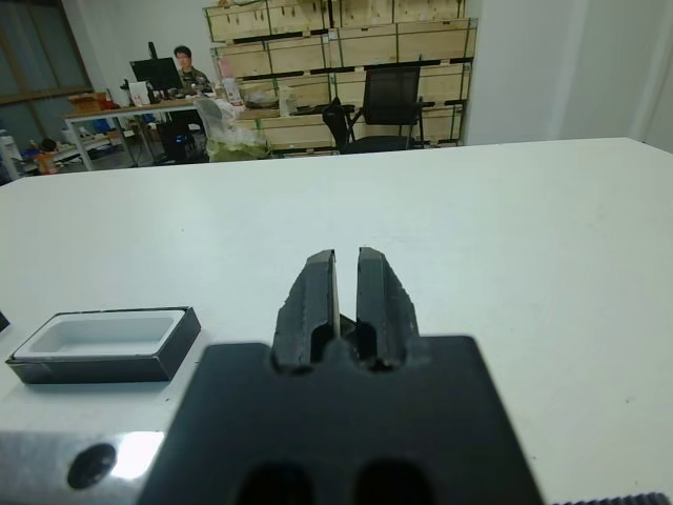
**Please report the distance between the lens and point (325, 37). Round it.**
2.1m, roughly.

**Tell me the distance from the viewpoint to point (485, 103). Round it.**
Maybe 1.9m.

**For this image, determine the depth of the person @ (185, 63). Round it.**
Around 3.1m.

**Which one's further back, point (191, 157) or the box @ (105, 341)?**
Point (191, 157) is further away.

